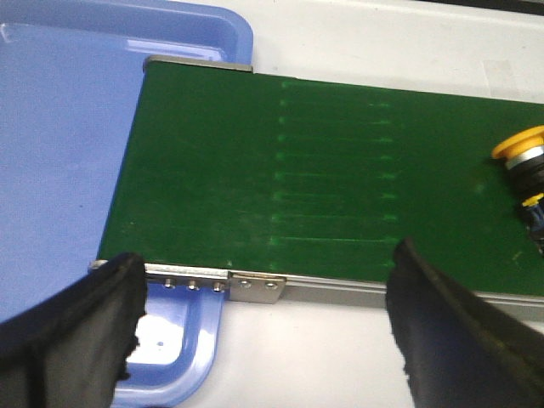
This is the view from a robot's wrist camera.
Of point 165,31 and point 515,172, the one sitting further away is point 165,31.
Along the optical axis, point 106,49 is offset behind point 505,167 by 9.4cm.
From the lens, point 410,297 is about 10.0cm away.
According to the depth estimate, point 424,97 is 31.2cm from the camera.
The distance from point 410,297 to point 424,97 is 24.5cm.
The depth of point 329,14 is 43.5cm.
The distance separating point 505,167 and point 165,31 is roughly 30.7cm.
